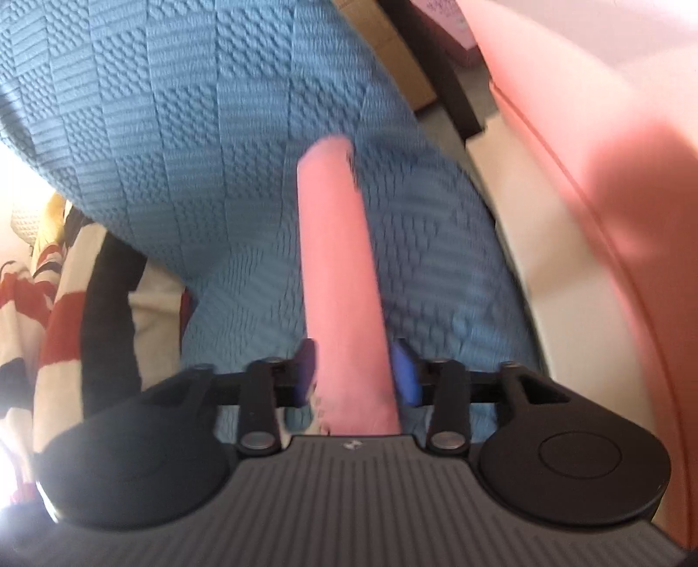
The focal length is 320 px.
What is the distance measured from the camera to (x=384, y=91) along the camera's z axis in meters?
0.22

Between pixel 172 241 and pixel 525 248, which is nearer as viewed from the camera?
pixel 525 248

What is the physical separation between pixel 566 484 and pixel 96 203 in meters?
0.43

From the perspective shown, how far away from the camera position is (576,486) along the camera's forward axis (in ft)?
0.12

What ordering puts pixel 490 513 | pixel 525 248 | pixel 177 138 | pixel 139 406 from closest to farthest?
pixel 490 513 → pixel 139 406 → pixel 525 248 → pixel 177 138

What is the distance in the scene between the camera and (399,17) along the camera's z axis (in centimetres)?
18.3

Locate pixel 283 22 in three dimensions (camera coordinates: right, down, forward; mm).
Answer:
(-49, -189, 176)

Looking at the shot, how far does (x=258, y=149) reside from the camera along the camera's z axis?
0.872ft

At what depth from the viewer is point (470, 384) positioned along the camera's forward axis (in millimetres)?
86

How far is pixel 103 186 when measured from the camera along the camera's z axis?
0.26m

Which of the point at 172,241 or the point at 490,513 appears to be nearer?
the point at 490,513

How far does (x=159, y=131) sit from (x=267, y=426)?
289 mm

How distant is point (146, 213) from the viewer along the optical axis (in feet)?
0.99

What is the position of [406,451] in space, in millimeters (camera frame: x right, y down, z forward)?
(11, 33, 55)

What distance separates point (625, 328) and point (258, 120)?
0.994ft

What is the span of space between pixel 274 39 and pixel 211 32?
0.05m

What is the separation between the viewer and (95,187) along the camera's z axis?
0.862 feet

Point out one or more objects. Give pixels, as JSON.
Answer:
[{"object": "pouch", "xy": [336, 261]}]
